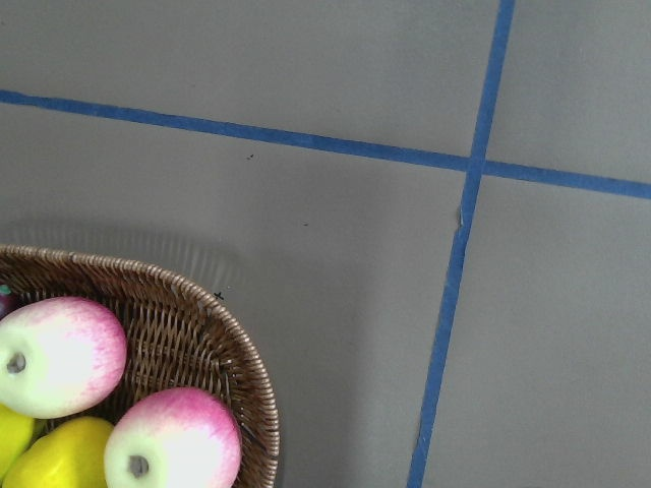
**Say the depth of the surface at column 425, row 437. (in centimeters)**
Roughly 33.2 cm.

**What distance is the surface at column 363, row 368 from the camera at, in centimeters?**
Close to 33.7 cm.

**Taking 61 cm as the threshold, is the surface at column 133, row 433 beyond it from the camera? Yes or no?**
no

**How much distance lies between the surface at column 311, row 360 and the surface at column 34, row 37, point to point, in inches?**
roughly 13.1 in

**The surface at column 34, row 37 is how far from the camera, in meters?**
0.370 m from the camera.

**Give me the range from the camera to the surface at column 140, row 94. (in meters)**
I'd estimate 0.357 m.

